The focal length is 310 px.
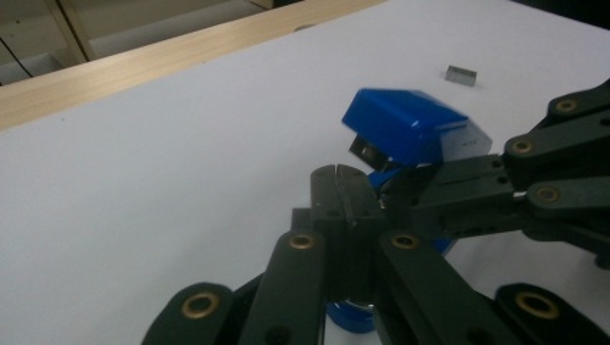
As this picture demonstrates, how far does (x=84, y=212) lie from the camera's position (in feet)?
0.530

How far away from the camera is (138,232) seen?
156mm

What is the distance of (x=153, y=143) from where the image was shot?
198mm

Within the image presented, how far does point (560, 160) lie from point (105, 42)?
1454mm

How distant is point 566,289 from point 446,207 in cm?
10.2

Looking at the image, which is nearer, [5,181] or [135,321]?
[135,321]

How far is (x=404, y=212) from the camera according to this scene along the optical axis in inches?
4.14

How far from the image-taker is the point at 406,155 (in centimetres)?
10.1

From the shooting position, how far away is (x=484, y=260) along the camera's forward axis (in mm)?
155

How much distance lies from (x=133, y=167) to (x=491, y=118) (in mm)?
250

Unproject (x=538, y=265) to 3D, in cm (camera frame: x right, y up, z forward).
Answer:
(11.7, -4.6, 15.5)

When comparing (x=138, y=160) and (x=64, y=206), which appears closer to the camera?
(x=64, y=206)

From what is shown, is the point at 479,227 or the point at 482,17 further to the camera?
the point at 482,17

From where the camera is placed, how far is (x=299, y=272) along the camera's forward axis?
61mm

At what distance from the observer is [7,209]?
16.0 centimetres

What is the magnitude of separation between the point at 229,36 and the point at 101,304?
299mm

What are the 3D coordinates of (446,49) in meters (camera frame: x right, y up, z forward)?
(0.139, 0.121, 0.306)

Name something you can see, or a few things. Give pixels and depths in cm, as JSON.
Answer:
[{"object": "blue stapler", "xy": [403, 125], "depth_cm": 10.0}]
